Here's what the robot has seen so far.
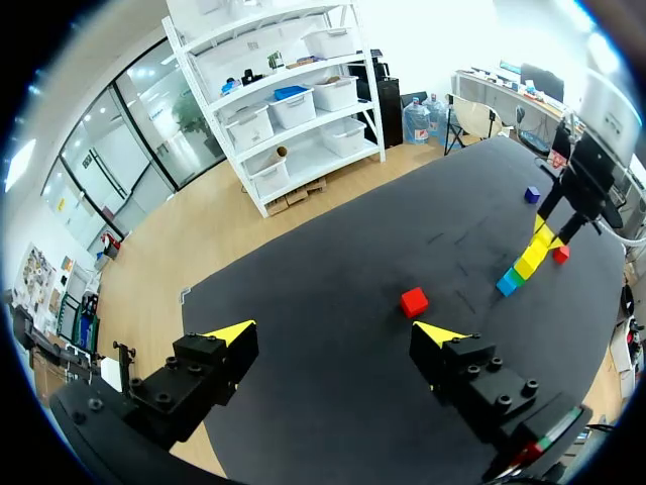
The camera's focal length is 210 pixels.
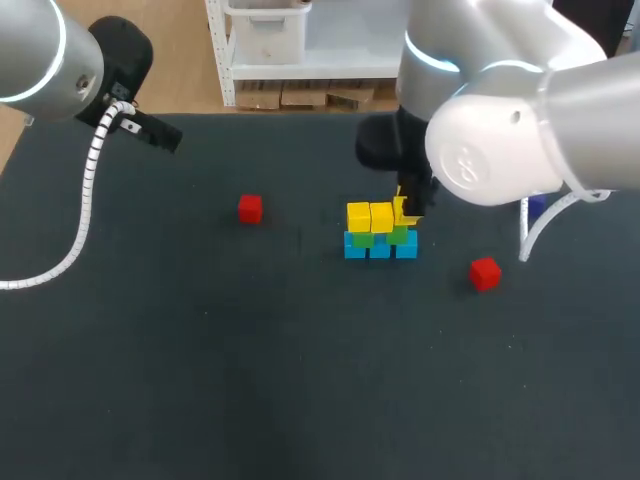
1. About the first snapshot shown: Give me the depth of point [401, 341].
271 mm
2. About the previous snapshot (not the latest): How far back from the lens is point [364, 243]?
386 mm
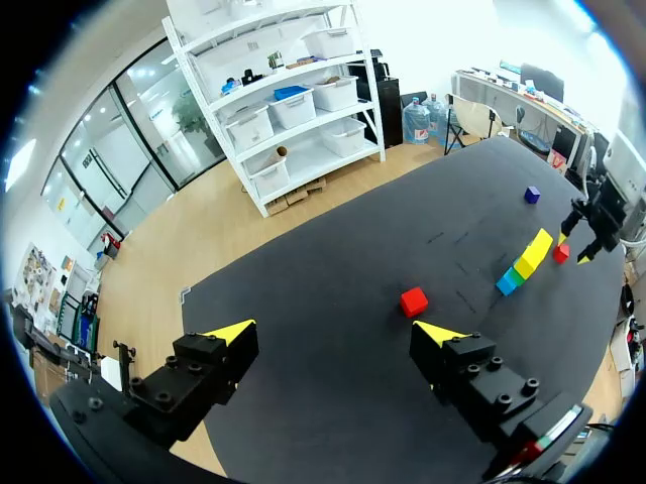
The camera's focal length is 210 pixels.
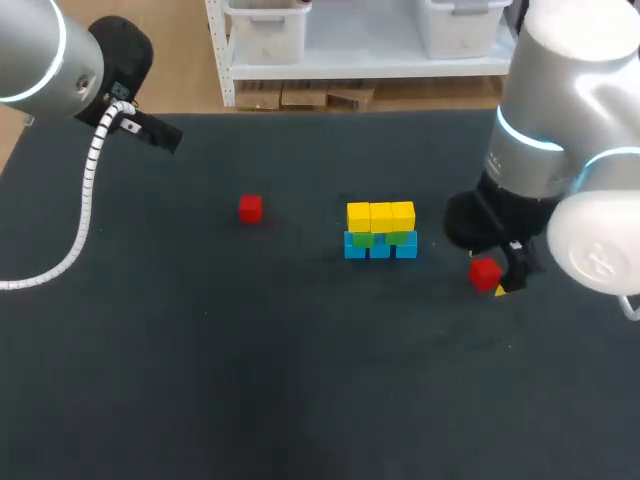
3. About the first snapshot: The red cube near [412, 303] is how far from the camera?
273 mm
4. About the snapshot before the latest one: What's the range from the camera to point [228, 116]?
1254 mm
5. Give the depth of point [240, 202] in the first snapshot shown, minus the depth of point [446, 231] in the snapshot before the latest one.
1426 mm
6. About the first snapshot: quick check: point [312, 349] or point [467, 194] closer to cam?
point [312, 349]
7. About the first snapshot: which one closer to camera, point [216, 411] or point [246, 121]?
point [216, 411]
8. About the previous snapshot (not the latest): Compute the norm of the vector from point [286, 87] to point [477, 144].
1309 mm
